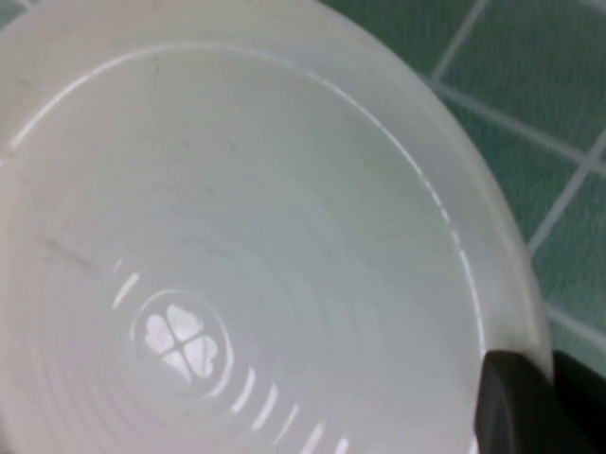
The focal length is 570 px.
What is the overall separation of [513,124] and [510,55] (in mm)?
23

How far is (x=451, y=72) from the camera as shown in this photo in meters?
0.193

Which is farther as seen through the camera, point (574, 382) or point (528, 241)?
point (528, 241)

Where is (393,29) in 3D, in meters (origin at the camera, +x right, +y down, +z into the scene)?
(0.034, -0.071, 0.199)

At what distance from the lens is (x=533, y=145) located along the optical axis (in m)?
0.183

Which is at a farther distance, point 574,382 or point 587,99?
point 587,99

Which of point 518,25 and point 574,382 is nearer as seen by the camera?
point 574,382

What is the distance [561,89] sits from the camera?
18.2 centimetres

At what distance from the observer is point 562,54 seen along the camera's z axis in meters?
0.183

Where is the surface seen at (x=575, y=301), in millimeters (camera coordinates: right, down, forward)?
(85, 20, 175)

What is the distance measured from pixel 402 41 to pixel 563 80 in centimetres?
5.3

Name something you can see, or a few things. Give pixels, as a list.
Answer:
- white plate [238, 237]

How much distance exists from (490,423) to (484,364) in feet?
0.037

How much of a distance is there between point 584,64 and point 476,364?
0.338 feet

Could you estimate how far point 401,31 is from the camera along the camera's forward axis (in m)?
0.199

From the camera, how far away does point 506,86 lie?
18.8 cm

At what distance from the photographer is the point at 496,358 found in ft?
0.356

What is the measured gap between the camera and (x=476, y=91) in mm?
190
